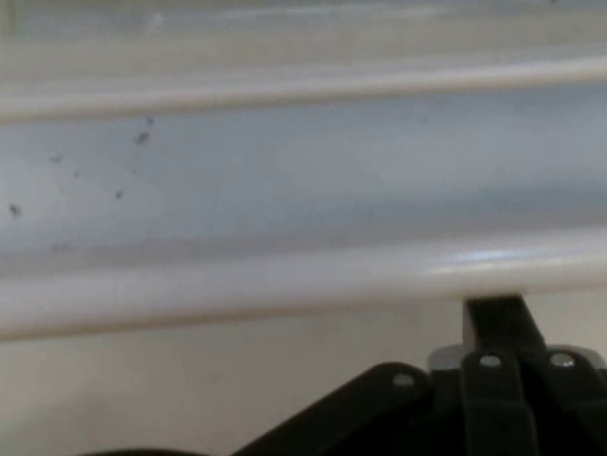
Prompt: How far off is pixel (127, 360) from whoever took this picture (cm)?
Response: 31.4 cm.

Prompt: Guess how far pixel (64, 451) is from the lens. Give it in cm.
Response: 30.1 cm.

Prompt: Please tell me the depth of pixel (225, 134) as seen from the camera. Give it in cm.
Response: 36.3 cm.

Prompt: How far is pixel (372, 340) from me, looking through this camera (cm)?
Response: 31.0 cm.

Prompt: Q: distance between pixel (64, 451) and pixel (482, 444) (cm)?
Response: 23.0 cm.

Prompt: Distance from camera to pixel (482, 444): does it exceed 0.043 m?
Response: Yes.

